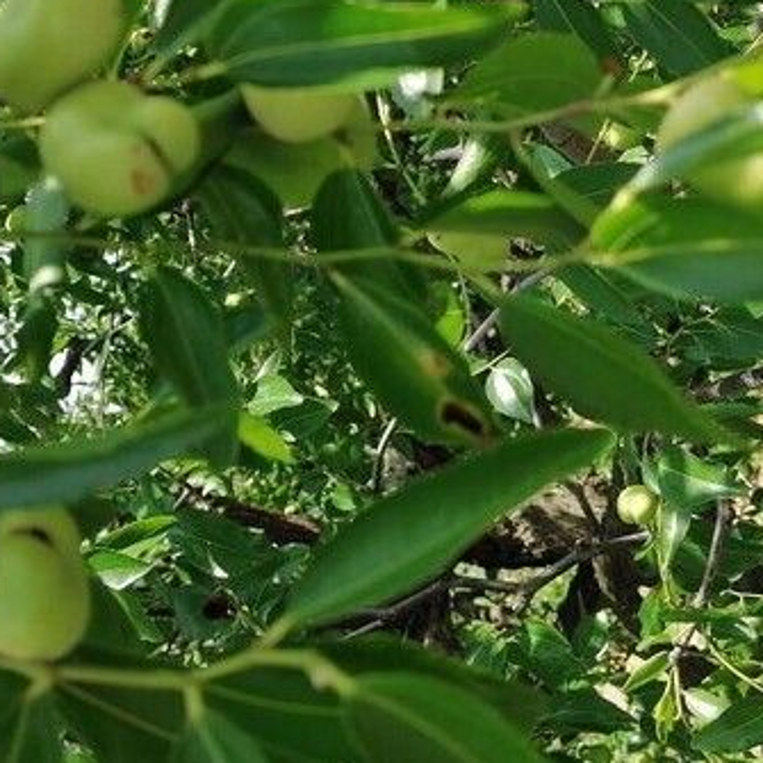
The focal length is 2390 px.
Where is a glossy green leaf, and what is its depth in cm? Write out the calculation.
Location: (433, 522)
Edge pixels: (288, 609), (606, 433)
Size in pixels = √((606 − 288)² + (609 − 433)²) = 363 px
True size ≈ 6.0 cm
Distance = focal length × true size ÷ size in pixels = 2390 × 6.0 ÷ 363 = 39.5 cm
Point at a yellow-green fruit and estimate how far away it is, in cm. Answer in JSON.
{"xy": [51, 28], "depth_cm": 38.3}
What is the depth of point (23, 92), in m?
0.388
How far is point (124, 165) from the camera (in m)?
0.373
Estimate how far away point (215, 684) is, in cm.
39.1
